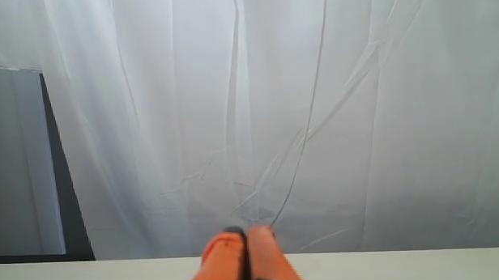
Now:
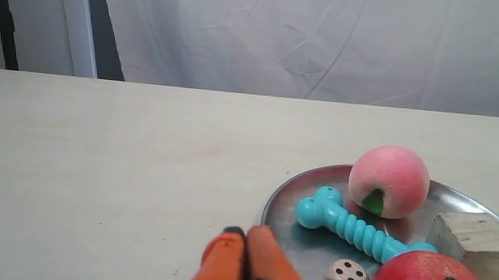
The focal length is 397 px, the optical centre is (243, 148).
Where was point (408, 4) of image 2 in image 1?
[335, 157]
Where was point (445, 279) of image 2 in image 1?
out of view
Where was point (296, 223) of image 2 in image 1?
out of view
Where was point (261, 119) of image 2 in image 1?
out of view
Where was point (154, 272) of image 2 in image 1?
out of view
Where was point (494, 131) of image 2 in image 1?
[426, 268]
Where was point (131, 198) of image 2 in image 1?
out of view
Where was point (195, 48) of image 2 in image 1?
[156, 209]
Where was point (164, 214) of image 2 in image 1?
out of view
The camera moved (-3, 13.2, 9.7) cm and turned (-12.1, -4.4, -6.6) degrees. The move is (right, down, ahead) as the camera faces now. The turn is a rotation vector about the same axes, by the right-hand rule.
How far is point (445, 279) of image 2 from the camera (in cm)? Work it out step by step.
Match in image 1: out of view, so can't triangulate
Estimated depth ~ 24.5 cm
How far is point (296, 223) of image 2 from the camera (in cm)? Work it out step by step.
Match in image 1: out of view, so can't triangulate
Estimated depth ~ 41.1 cm
